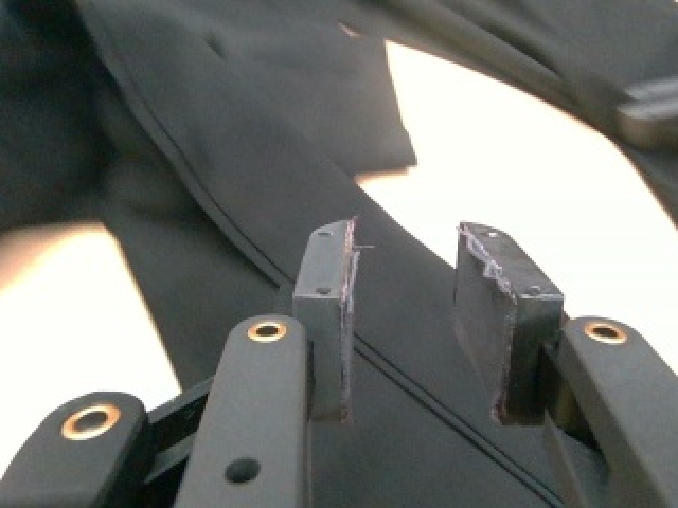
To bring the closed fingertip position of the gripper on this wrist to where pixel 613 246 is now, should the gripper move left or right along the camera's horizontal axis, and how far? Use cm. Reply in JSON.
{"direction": "right", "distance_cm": 10.6}

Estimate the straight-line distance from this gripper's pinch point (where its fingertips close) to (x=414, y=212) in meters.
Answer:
0.089

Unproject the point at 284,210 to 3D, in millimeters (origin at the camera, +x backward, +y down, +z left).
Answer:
(-191, -18, 22)

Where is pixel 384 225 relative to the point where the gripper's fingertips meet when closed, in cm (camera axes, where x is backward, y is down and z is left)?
(-8.1, -1.4, -0.4)

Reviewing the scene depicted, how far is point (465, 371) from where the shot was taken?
0.549ft

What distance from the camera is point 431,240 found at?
0.190m

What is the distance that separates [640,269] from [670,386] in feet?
0.524

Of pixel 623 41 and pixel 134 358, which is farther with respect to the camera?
pixel 623 41

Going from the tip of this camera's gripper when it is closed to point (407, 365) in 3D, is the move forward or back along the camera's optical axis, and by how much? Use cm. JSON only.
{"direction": "forward", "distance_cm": 5.7}

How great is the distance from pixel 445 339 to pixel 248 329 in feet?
0.373

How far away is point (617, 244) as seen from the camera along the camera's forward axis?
198 mm

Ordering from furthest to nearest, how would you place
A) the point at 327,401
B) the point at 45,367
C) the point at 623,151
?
the point at 623,151, the point at 45,367, the point at 327,401

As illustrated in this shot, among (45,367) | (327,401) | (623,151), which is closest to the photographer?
(327,401)

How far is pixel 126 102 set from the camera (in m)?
0.199

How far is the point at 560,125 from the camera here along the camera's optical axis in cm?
23.5

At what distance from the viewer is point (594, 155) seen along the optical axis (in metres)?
0.226

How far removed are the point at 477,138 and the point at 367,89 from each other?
0.060m

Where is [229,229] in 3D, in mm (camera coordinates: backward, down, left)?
(-184, -10, 43)

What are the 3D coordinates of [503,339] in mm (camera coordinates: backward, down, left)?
(-78, 15, -29)

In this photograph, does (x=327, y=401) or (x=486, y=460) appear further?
(x=486, y=460)

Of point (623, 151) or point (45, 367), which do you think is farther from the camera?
point (623, 151)

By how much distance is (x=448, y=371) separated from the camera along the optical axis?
0.167 meters

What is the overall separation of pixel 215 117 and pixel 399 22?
13.1 cm

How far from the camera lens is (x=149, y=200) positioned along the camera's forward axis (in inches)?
7.36

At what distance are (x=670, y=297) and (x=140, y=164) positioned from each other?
0.229 m

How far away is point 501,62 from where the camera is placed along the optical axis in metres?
0.253

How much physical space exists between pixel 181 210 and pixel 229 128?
43 mm
